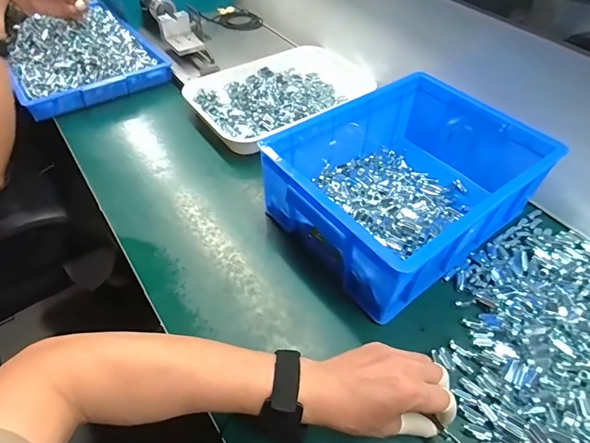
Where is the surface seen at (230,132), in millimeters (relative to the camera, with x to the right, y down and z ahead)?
(-117, -162, 700)

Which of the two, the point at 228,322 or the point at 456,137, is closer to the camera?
the point at 228,322

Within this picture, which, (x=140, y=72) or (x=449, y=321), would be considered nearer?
(x=449, y=321)

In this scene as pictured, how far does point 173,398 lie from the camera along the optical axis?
319 mm

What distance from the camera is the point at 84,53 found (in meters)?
0.796

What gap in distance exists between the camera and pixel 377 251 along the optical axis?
40.3 centimetres

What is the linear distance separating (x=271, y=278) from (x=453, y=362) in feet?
0.798

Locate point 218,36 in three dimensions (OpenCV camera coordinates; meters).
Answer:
(-0.184, -0.442, 0.916)

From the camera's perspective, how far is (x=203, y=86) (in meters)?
0.768

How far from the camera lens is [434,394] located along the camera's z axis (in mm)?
339

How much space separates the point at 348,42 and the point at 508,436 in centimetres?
79.0

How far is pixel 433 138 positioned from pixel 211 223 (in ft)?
1.325

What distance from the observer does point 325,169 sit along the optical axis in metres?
0.605

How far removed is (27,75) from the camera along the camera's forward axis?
776 mm

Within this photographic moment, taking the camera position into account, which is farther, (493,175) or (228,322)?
(493,175)

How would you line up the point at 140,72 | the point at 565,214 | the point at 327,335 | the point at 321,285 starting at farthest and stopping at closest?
1. the point at 140,72
2. the point at 565,214
3. the point at 321,285
4. the point at 327,335

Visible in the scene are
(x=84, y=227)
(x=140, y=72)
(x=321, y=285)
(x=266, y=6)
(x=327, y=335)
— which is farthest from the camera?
(x=266, y=6)

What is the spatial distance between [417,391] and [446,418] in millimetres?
70

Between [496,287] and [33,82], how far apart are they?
0.901 metres

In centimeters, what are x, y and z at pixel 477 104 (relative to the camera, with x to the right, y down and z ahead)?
(28.4, -18.2, 59.6)

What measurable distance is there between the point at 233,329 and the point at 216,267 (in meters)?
0.096

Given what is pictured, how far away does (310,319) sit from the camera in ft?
1.577

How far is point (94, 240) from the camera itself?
2.950ft
